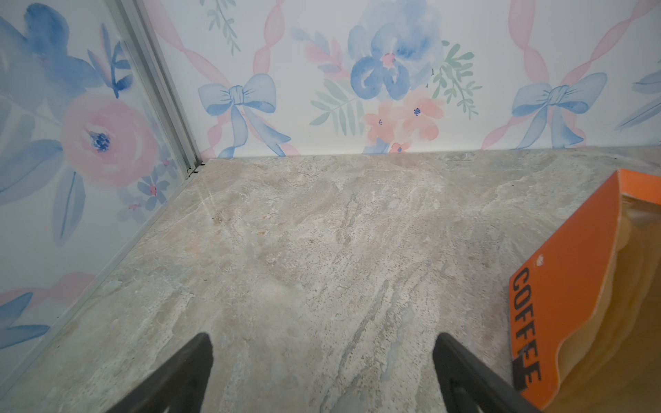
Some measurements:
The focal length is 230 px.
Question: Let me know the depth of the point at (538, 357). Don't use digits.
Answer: fourteen centimetres

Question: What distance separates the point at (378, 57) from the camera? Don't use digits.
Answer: thirty-nine centimetres

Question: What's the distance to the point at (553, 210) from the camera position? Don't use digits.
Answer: thirty centimetres

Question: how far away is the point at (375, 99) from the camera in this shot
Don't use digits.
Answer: forty-two centimetres

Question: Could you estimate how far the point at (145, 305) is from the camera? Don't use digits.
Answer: twenty-two centimetres

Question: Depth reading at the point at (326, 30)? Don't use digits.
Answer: thirty-seven centimetres

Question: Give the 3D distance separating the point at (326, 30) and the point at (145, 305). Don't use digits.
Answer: forty-two centimetres

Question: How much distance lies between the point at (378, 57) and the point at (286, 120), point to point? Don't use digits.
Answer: nineteen centimetres

